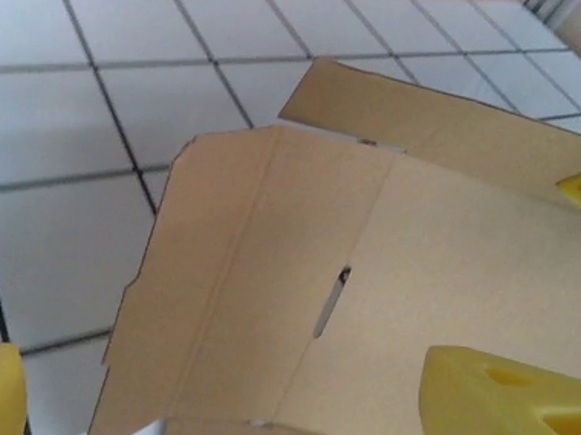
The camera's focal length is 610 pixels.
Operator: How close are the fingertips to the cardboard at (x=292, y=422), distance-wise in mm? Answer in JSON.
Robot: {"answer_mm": 227}
